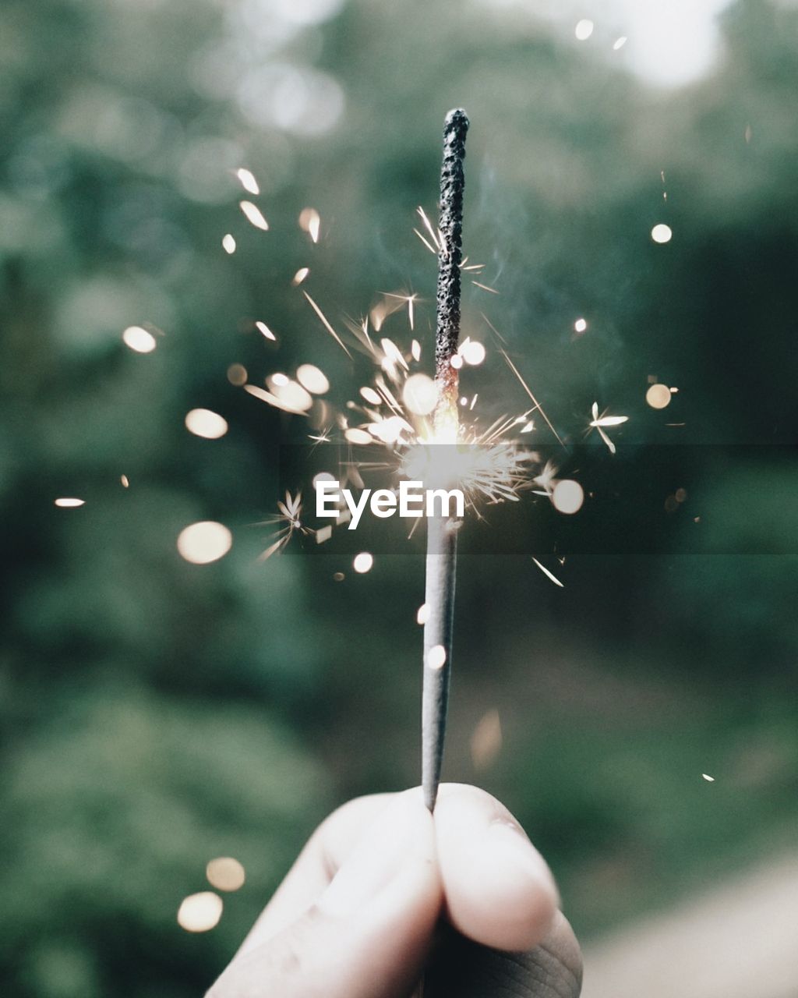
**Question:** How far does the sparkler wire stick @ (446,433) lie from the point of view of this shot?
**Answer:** Around 7.1 inches.

